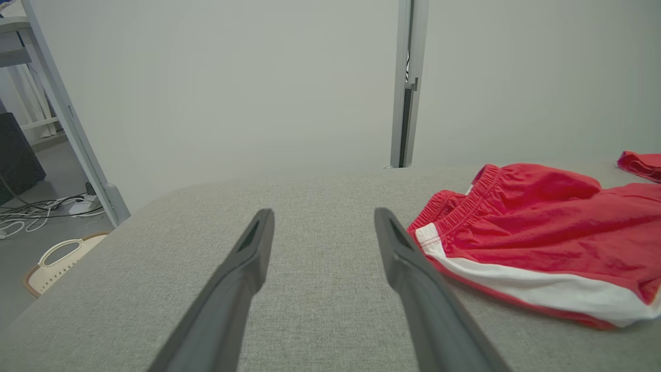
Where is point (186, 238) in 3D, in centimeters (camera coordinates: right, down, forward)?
(-18.8, 5.4, 33.0)

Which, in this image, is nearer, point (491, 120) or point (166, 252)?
point (166, 252)

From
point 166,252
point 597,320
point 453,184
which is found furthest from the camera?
point 453,184

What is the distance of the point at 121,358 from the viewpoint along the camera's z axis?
7.83 inches

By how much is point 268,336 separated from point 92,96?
0.924m

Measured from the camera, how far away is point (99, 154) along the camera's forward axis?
804mm

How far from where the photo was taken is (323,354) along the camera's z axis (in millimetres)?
192

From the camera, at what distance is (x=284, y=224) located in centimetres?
33.7

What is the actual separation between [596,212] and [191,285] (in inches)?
15.64

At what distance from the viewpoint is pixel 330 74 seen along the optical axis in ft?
2.325

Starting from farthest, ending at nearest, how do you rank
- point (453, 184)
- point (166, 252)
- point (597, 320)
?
point (453, 184)
point (166, 252)
point (597, 320)

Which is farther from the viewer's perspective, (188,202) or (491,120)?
(491,120)

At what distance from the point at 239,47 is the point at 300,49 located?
0.533 ft

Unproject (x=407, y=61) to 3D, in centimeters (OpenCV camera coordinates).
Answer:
(21.6, -37.9, 69.4)

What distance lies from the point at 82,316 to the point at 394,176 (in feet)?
1.465

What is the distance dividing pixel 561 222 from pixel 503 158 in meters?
0.698

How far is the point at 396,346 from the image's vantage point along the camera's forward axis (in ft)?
0.630

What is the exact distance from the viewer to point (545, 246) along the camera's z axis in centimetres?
22.7

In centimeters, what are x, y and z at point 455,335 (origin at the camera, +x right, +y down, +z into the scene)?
(2.8, 3.1, 5.6)

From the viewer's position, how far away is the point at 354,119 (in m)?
0.768

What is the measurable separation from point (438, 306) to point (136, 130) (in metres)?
0.976

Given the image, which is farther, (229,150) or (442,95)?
(229,150)

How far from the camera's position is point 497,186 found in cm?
28.8
